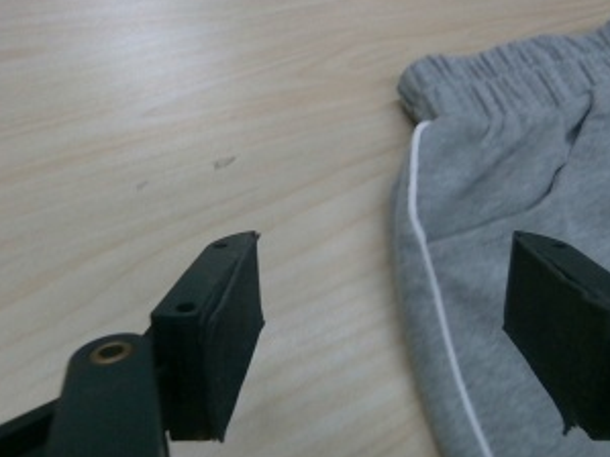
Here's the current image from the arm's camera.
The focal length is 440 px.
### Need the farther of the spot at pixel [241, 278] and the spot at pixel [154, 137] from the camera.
spot at pixel [154, 137]

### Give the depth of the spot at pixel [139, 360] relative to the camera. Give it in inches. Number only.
2.7

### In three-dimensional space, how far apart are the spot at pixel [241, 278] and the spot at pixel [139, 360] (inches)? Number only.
1.0

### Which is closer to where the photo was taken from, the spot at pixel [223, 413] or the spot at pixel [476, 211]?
spot at pixel [223, 413]

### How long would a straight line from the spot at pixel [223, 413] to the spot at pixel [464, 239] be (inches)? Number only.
5.1

